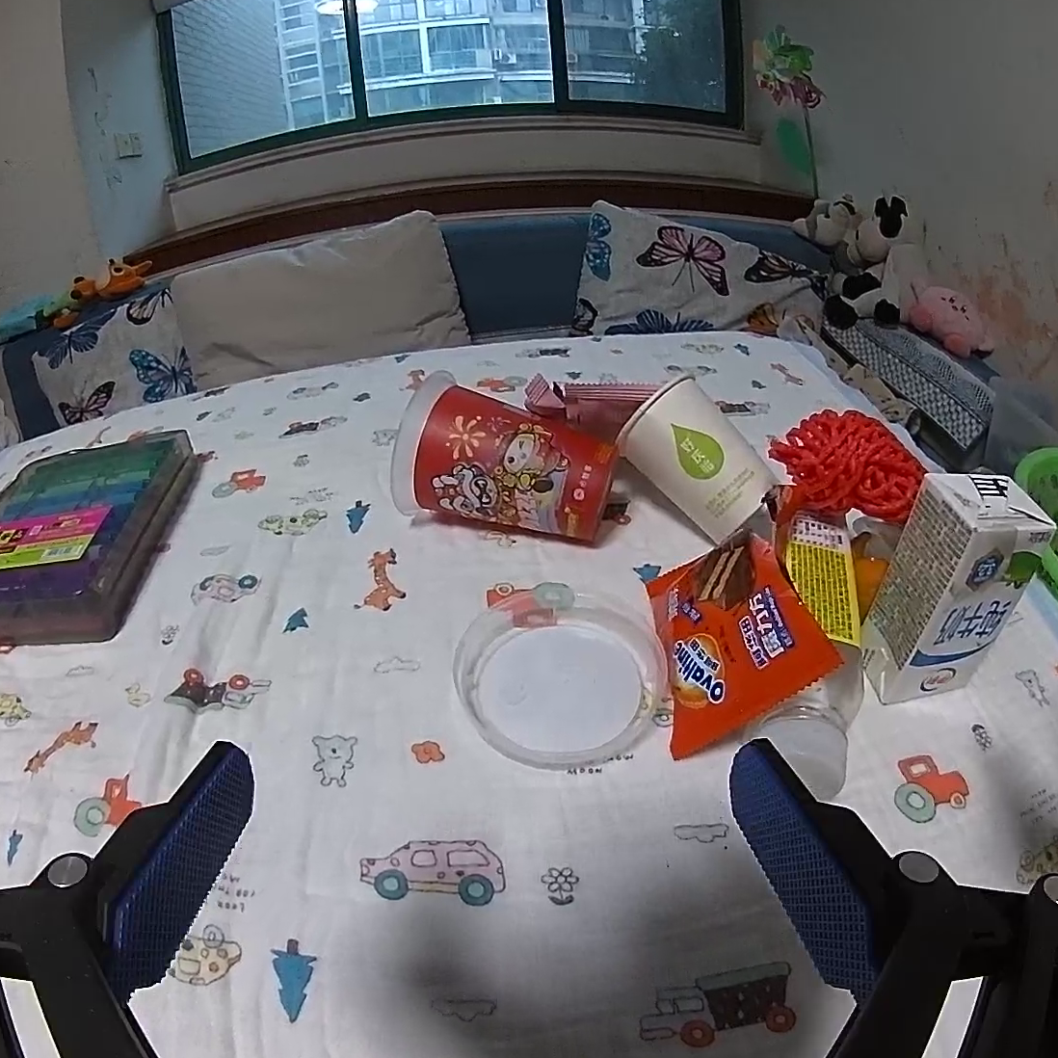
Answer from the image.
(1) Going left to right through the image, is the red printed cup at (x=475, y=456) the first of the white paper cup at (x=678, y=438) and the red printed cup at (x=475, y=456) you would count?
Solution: yes
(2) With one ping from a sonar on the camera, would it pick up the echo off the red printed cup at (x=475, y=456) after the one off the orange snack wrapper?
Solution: yes
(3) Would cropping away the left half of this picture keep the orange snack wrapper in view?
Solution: yes
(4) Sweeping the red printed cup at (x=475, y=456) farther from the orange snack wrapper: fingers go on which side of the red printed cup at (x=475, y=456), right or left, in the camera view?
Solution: right
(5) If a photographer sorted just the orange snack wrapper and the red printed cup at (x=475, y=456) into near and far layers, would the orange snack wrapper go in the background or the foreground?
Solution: the foreground
